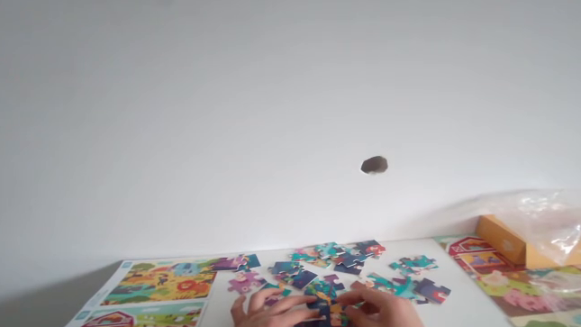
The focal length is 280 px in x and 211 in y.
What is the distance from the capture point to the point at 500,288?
0.352 metres

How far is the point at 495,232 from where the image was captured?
1.466 ft

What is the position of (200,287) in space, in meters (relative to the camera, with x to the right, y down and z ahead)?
(-0.141, 0.258, 0.424)

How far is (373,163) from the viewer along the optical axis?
455 millimetres

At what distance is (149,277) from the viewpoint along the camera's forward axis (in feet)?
1.527

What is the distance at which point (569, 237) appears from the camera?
0.337 metres

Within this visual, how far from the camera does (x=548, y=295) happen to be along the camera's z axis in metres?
0.324

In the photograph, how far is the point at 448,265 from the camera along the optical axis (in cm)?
41.6

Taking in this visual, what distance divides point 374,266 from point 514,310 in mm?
209

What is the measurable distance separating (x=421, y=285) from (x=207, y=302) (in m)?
0.322

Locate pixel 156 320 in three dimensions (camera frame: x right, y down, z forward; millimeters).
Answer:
(-183, 282, 365)

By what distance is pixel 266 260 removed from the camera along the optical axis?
0.479 m

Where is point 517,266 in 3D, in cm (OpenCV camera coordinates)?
(37.9, 22.3, 39.3)

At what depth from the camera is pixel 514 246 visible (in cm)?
40.3
